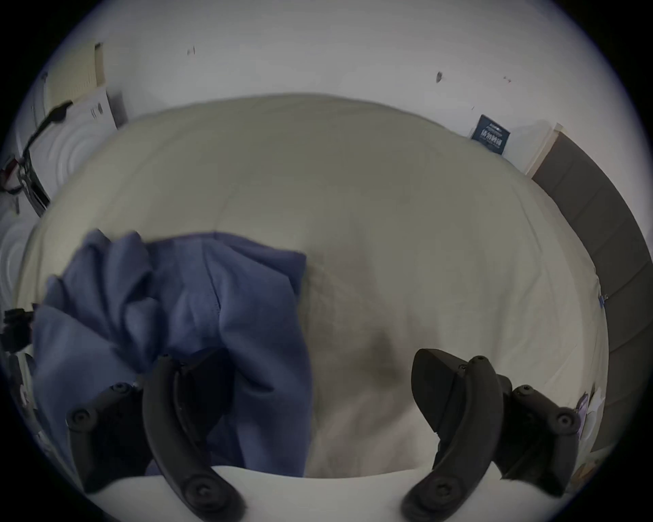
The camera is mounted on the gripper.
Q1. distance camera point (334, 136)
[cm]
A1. Point (334, 136) sits about 26.2 cm away.

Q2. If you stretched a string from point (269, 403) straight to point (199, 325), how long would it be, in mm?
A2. Roughly 68 mm in a straight line.

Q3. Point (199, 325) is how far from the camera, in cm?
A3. Around 9.9 cm.

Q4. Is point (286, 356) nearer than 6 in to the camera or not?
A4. Yes

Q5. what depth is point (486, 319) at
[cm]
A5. Roughly 12.6 cm.

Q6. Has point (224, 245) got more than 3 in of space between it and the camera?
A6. Yes

